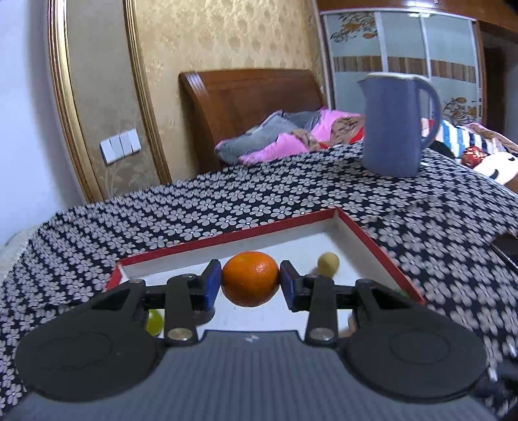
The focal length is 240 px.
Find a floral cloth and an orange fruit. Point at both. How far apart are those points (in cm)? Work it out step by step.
Floral cloth: pixel (436, 221), depth ≈ 30.7 cm
Orange fruit: pixel (249, 277), depth ≈ 13.7 cm
Difference across the image ≈ 30.2 cm
Depth difference = 30.7 - 13.7 = 17.0 cm
Total distance = √(difference across the image² + depth difference²) = √(30.2² + 17.0²) = 34.7 cm
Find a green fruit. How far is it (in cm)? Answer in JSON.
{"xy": [155, 320], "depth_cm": 21.6}
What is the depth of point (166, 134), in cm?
107.2
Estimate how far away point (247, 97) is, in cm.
138.5
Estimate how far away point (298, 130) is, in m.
1.125
